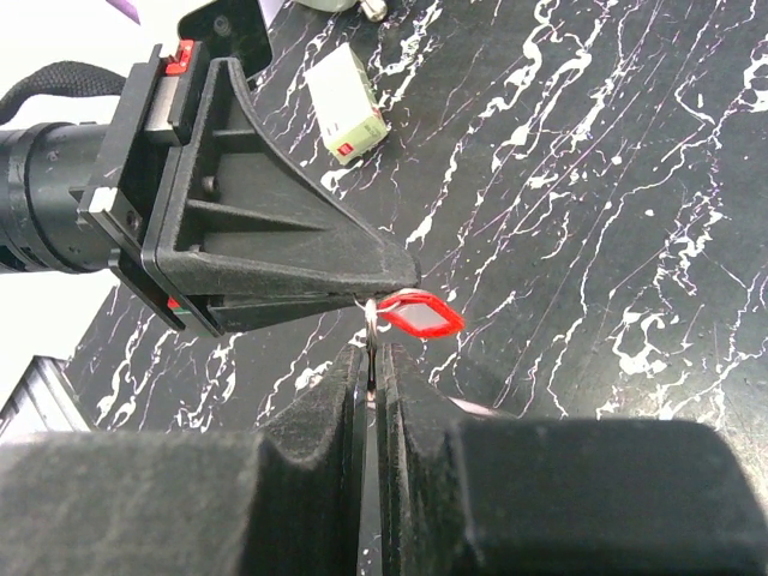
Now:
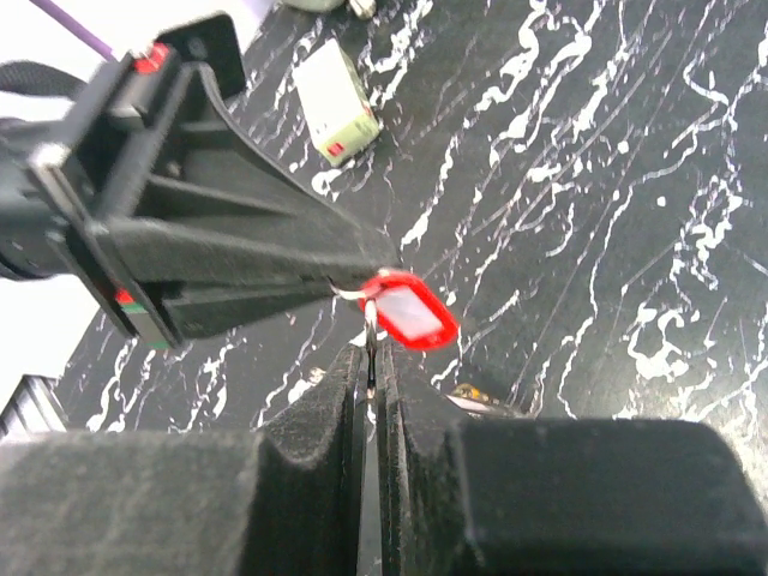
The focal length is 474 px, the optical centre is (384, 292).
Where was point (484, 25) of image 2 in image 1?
[490, 35]
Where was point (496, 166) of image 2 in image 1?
[497, 171]
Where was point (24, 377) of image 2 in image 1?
[34, 358]
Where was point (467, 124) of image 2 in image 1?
[471, 130]
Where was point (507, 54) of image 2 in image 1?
[511, 65]
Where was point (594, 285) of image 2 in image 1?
[584, 287]
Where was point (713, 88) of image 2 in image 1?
[701, 108]
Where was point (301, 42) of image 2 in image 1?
[312, 40]
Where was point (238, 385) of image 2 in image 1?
[246, 371]
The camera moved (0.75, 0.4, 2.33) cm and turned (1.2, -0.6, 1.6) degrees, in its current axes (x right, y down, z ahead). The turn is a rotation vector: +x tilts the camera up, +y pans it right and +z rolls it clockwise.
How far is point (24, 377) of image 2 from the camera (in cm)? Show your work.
Match in image 1: (34, 358)
Lens distortion: small
With the camera's turn undone = (34, 358) rotated by (-1.2, 0.6, -1.6) degrees = (43, 377)
Shift in x = 43 - 24 = 19 px
Pixels from centre = 43 - 384 = -341 px
Depth = (focal length × move right - pixels from centre × move ahead) / shift = (474 × 0.75 - (-341) × 2.33) / 19 = (355.5 - (-794.53)) / 19 = 1150.03 / 19 = 60.5 cm
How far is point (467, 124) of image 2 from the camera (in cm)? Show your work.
Match in image 1: (471, 130)
Lens distortion: small
With the camera's turn undone = (471, 130) rotated by (-1.2, 0.6, -1.6) degrees = (471, 138)
Shift in y = 138 - 124 = 14 px
Pixels from centre = 138 - 292 = -154 px
Depth = (focal length × move down - pixels from centre × move ahead) / shift = (474 × 0.4 - (-154) × 2.33) / 14 = (189.6 - (-358.82)) / 14 = 548.42 / 14 = 39.2 cm
